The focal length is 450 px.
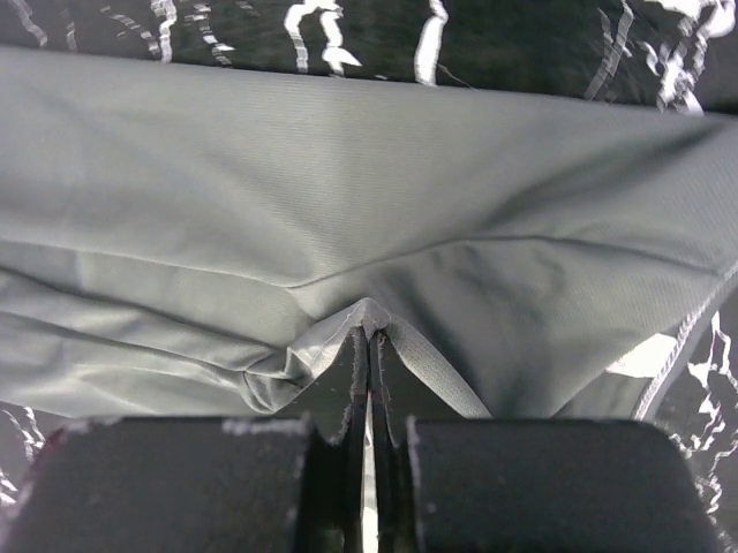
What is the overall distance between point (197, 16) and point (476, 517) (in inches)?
8.72

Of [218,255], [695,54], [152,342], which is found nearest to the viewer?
[695,54]

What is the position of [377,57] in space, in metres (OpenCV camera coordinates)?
(0.002, -0.091, 0.182)

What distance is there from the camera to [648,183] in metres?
0.165

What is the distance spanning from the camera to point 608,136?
0.552ft

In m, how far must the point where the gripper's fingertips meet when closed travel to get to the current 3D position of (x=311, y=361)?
0.082

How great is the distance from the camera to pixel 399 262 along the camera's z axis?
20.3 centimetres

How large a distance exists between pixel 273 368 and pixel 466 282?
11.3 cm

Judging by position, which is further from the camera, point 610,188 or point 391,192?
point 391,192

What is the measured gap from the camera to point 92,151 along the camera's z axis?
0.738ft

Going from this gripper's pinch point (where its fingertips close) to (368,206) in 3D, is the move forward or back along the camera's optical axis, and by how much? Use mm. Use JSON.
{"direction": "forward", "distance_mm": 50}

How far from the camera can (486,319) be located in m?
0.207

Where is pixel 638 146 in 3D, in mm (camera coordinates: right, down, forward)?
(98, -50, 166)

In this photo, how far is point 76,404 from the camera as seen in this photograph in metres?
0.294

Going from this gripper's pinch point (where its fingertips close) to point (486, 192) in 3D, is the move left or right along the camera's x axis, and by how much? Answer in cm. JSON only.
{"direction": "right", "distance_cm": 4.8}

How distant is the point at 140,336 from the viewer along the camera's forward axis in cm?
26.2

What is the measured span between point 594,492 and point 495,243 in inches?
6.59

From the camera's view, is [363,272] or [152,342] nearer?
[363,272]

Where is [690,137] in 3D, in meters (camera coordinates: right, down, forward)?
(0.114, -0.052, 0.161)

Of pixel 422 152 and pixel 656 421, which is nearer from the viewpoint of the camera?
pixel 422 152

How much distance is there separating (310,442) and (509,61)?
17.6 cm

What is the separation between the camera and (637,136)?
166 mm

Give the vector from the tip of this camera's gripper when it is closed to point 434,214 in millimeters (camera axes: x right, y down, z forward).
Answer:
(28, -48, 43)

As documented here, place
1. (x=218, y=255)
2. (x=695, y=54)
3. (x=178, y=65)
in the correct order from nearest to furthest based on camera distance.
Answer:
1. (x=695, y=54)
2. (x=178, y=65)
3. (x=218, y=255)

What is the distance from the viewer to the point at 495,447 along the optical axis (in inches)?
1.30

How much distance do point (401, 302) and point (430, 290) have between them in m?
0.014
